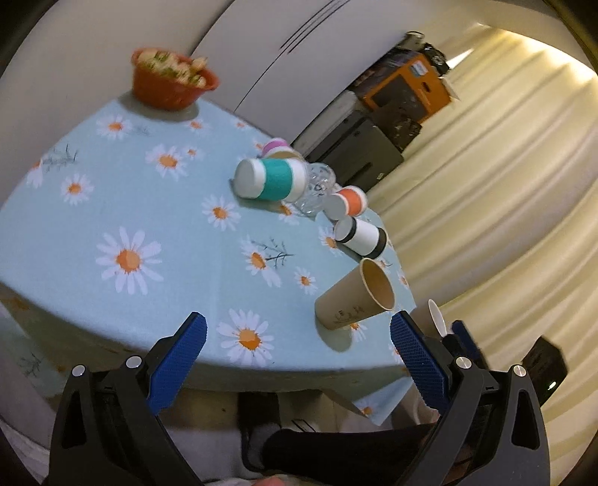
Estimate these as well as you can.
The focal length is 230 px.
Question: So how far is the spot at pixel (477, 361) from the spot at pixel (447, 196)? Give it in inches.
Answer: My estimate is 43.5 inches.

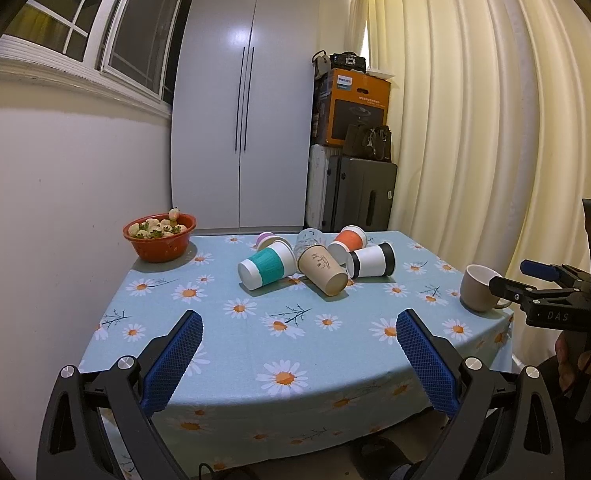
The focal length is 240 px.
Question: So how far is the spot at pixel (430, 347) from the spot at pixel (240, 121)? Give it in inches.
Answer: My estimate is 68.8 inches.

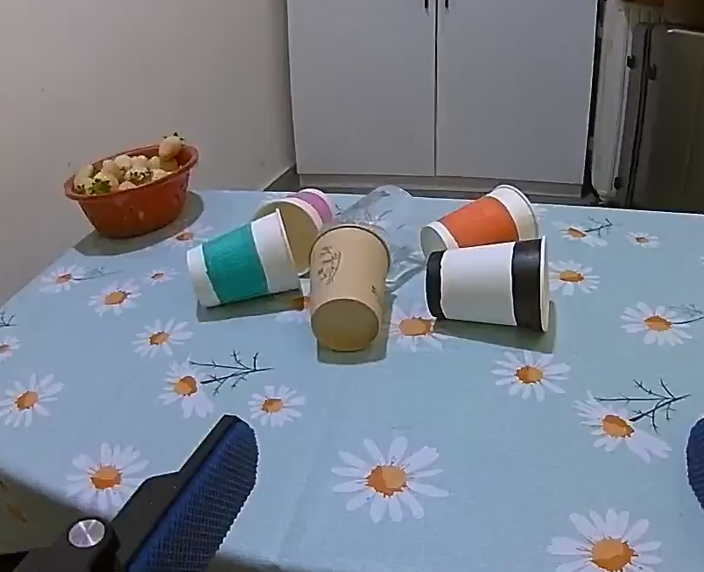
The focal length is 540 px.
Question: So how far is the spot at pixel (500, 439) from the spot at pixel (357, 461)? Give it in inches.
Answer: My estimate is 3.5 inches.

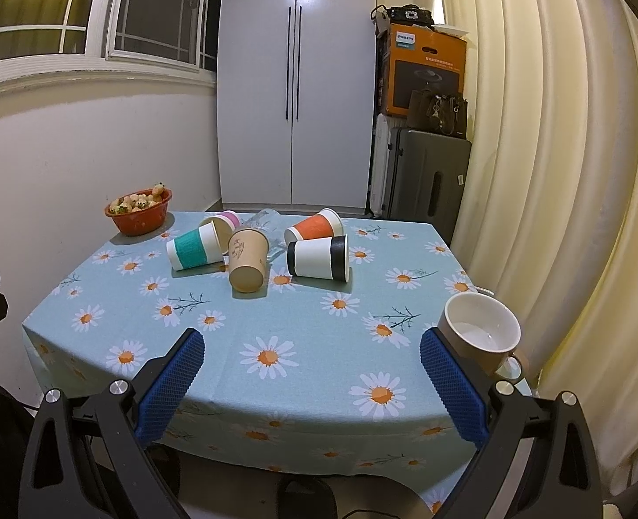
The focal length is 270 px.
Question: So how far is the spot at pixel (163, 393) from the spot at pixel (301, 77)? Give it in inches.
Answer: My estimate is 68.9 inches.

